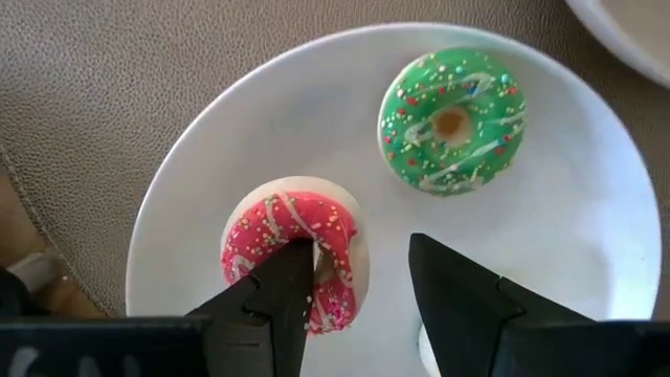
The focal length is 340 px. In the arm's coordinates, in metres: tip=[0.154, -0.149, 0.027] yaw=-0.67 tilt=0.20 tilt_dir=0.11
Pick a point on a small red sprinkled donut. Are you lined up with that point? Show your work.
Small red sprinkled donut: at (298, 207)
Where the gripper would land: (368, 251)
Offset right in the picture ≈ -0.023 m
Offset up in the picture ≈ 0.018 m
Picture right, in the arm's axes = (cos(yaw), sin(yaw)) = (cos(-0.67), sin(-0.67)) = (0.784, -0.621)
Picture up, in the arm's axes = (-sin(yaw), cos(yaw)) = (0.621, 0.784)
Move = offset right * picture right + offset up * picture up = -0.023 * (0.784, -0.621) + 0.018 * (0.621, 0.784) = (-0.007, 0.028) m
Goal = tip + move = (0.154, -0.149) + (-0.007, 0.028) = (0.147, -0.121) m
Length of the move = sqrt((-0.007)^2 + 0.028^2) = 0.029 m
Lined up (within 0.02 m)? 0.029 >= 0.02, so no
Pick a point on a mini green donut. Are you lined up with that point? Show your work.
Mini green donut: at (452, 113)
Where the gripper would land: (368, 251)
Offset right in the picture ≈ 0.031 m
Offset up in the picture ≈ 0.043 m
Picture right, in the arm's axes = (cos(yaw), sin(yaw)) = (cos(-0.67), sin(-0.67)) = (0.784, -0.621)
Picture up, in the arm's axes = (-sin(yaw), cos(yaw)) = (0.621, 0.784)
Move = offset right * picture right + offset up * picture up = 0.031 * (0.784, -0.621) + 0.043 * (0.621, 0.784) = (0.051, 0.014) m
Goal = tip + move = (0.154, -0.149) + (0.051, 0.014) = (0.205, -0.135) m
Length of the move = sqrt(0.051^2 + 0.014^2) = 0.053 m
Lined up (within 0.02 m)? 0.053 >= 0.02, so no
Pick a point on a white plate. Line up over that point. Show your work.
White plate: at (557, 224)
Where the gripper would land: (368, 251)
Offset right in the picture ≈ 0.086 m
Offset up in the picture ≈ -0.002 m
Picture right, in the arm's axes = (cos(yaw), sin(yaw)) = (cos(-0.67), sin(-0.67)) = (0.784, -0.621)
Picture up, in the arm's axes = (-sin(yaw), cos(yaw)) = (0.621, 0.784)
Move = offset right * picture right + offset up * picture up = 0.086 * (0.784, -0.621) + (-0.002) * (0.621, 0.784) = (0.066, -0.055) m
Goal = tip + move = (0.154, -0.149) + (0.066, -0.055) = (0.220, -0.204) m
Length of the move = sqrt(0.066^2 + (-0.055)^2) = 0.086 m
Lined up to begin with (within 0.02 m)? 0.086 >= 0.02, so no
